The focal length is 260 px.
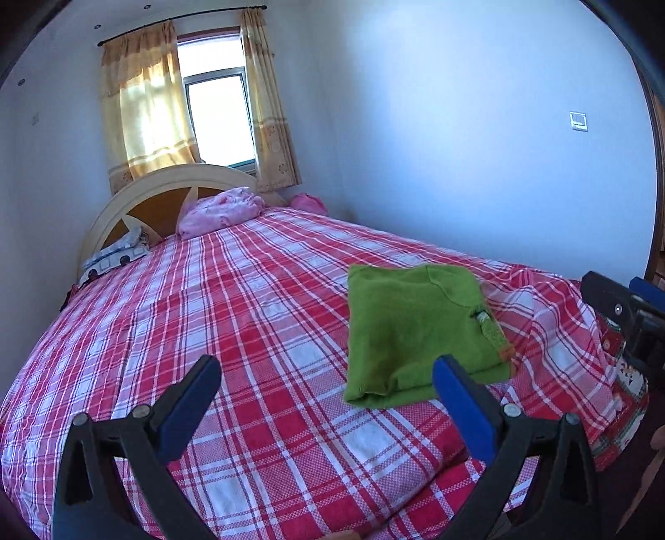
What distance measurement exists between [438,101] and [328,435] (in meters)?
1.642

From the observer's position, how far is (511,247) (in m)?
1.111

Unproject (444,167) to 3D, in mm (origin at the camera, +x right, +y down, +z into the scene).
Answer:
(716, -703, 1306)

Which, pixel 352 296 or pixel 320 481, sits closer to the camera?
pixel 320 481

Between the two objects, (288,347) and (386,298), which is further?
(288,347)

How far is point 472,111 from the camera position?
0.964 metres

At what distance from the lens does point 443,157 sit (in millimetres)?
1276

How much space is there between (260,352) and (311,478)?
0.694ft

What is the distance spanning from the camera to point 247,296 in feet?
1.826

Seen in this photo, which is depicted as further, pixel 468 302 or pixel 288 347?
pixel 288 347

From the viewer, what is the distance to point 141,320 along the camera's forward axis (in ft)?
1.780

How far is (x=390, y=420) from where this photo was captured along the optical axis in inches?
9.39

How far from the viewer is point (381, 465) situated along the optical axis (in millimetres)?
194

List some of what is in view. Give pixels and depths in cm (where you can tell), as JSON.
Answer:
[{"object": "white wall", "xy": [457, 144], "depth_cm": 115.4}, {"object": "red plaid bed", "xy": [250, 315], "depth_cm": 48.0}, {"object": "cream headboard", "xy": [167, 187], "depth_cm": 152.9}, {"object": "green garment", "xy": [420, 332], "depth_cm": 28.9}, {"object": "curtained window", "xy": [220, 117]}]

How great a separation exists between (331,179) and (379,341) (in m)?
2.188

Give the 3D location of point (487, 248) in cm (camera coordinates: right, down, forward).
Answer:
(94.0, -20.8, 125.5)

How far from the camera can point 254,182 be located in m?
1.826

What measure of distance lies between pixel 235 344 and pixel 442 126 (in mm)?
1529
